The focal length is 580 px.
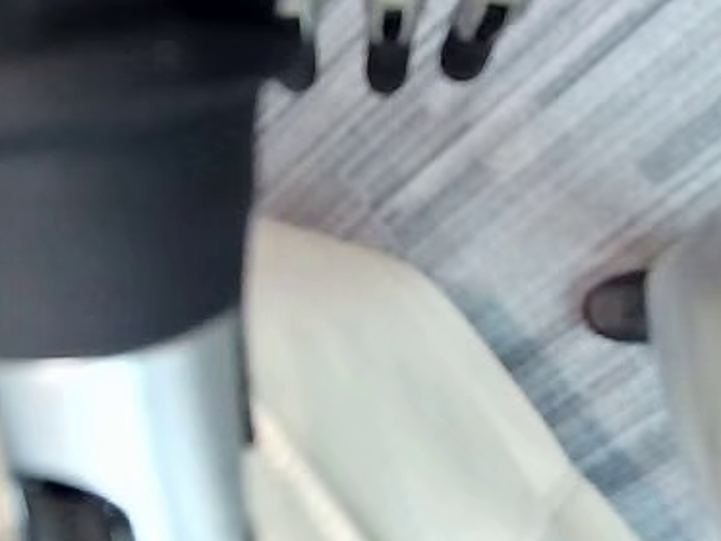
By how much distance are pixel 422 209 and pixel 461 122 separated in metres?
0.098

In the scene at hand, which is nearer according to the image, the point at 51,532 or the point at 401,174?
the point at 51,532

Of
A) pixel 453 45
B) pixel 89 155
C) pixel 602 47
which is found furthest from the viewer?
pixel 602 47

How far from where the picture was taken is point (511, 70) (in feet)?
1.944

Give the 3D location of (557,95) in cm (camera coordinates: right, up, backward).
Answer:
(19.2, 17.3, -58.2)

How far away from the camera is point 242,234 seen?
59 millimetres

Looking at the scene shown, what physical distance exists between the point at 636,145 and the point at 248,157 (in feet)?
1.934

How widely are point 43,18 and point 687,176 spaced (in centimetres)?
61.7

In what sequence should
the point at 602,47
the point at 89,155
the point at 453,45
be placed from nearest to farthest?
the point at 89,155
the point at 453,45
the point at 602,47

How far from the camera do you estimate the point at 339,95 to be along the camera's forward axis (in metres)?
0.650

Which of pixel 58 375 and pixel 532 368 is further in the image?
pixel 532 368

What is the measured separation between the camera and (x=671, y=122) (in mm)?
563

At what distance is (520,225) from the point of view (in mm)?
599

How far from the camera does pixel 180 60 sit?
0.144 ft

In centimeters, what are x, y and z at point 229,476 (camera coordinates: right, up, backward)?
(-1.4, -2.2, -6.3)

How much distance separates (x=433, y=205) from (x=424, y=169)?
4.0 centimetres

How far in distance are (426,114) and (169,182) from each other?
1.956 feet

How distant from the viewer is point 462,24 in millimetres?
160

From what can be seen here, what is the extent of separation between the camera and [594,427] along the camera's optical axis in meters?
0.590

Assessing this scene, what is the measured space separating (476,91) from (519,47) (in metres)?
0.059

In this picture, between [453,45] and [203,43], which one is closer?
[203,43]

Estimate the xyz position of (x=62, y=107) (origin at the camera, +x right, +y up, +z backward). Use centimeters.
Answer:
(-2.3, 1.3, -4.2)

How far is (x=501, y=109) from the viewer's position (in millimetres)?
595
